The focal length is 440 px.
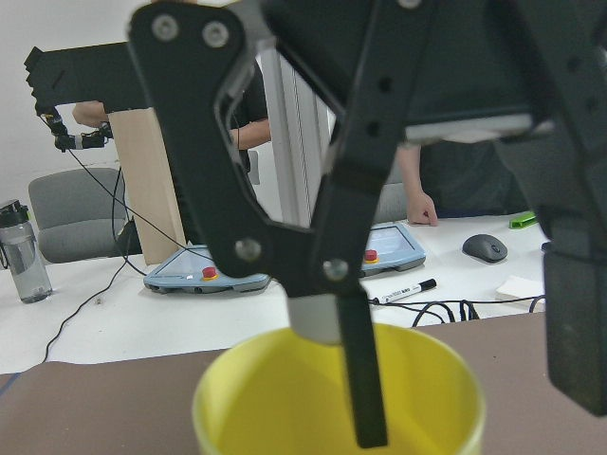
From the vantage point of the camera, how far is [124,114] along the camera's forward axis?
3.472 ft

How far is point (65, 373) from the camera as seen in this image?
555 millimetres

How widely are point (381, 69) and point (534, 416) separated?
1.380ft

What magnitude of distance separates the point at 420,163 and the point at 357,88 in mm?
1190

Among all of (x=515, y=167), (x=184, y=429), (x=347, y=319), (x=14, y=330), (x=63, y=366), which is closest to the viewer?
(x=347, y=319)

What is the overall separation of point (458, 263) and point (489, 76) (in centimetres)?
91.4

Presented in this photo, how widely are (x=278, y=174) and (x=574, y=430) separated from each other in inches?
14.42

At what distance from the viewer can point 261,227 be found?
0.358ft

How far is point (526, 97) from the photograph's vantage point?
0.339 feet

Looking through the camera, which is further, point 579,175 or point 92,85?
point 92,85

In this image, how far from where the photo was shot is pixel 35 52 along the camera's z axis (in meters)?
1.005

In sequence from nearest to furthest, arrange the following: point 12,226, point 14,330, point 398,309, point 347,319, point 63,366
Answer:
point 347,319 → point 63,366 → point 398,309 → point 14,330 → point 12,226

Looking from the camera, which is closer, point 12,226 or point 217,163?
point 217,163

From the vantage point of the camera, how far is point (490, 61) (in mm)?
101

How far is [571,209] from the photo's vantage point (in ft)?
0.369

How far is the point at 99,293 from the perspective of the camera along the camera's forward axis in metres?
1.035

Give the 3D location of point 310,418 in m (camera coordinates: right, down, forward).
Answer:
(0.002, 0.062, 0.146)

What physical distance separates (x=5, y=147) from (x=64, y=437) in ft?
7.875

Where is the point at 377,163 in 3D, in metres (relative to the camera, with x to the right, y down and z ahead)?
(0.017, -0.016, 0.104)

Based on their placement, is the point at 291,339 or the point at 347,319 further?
the point at 291,339

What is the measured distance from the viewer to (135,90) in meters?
1.039

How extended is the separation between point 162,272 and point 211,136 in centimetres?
98.5

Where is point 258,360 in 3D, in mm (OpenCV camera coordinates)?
(-14, 41, 140)
